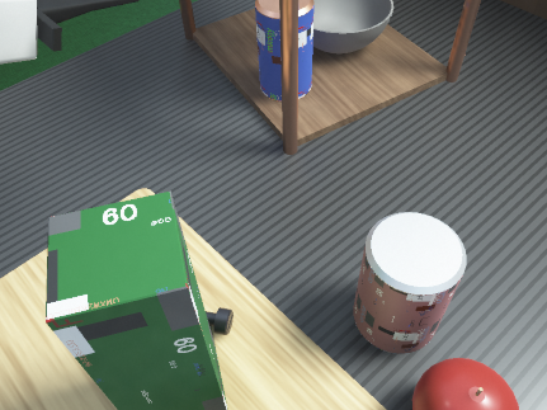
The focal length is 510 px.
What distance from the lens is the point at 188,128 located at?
63.5 centimetres

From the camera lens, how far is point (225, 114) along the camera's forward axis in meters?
0.649

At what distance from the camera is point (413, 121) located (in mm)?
630

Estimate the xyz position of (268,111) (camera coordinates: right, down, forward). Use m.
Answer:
(-0.006, -0.117, 0.635)

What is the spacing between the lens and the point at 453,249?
0.380 metres

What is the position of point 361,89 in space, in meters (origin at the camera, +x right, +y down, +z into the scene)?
(0.112, -0.148, 0.655)

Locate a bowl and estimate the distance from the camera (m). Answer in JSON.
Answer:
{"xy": [348, 14], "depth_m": 0.741}

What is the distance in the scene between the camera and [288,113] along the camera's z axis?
55.2 centimetres

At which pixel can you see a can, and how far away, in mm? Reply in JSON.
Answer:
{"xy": [272, 42], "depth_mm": 577}

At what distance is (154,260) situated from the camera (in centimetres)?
25.9

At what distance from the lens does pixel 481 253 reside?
1.663 feet

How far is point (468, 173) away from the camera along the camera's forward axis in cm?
57.4

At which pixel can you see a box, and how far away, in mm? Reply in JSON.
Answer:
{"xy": [135, 314], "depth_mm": 255}

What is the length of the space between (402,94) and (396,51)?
90 mm
